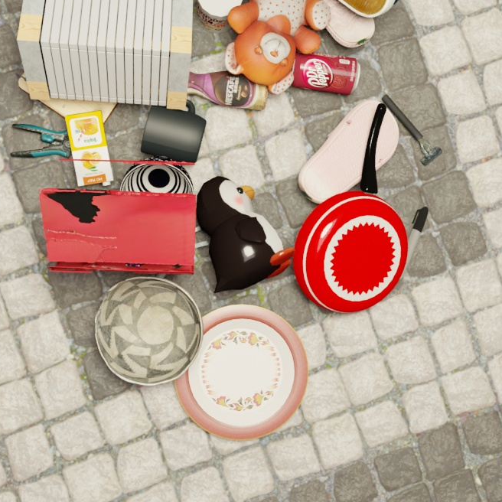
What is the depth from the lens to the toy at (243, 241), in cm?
115.2
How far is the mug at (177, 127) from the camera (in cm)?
118.0
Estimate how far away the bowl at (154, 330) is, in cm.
115.9
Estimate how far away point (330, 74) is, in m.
1.172
